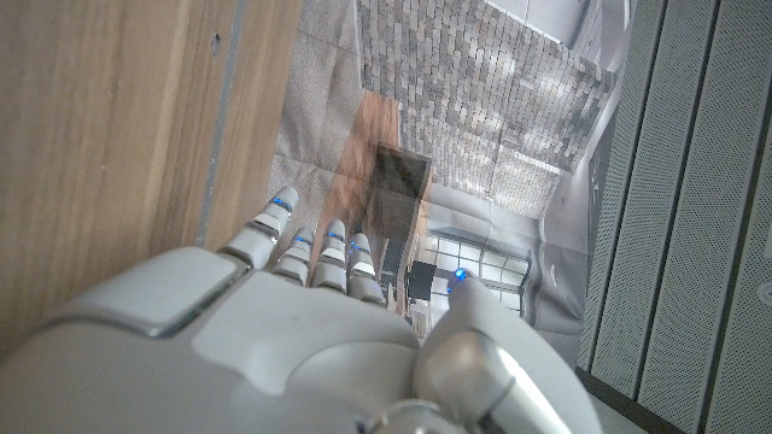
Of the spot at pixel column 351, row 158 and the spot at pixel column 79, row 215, the spot at pixel column 79, row 215 is lower.
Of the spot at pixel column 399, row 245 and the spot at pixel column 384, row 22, the spot at pixel column 399, row 245 is higher.
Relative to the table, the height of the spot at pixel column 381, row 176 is 20.7 cm.
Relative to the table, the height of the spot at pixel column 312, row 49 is 2.8 cm.
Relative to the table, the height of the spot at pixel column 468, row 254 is 44.8 cm.
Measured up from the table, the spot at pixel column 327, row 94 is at 7.0 cm.
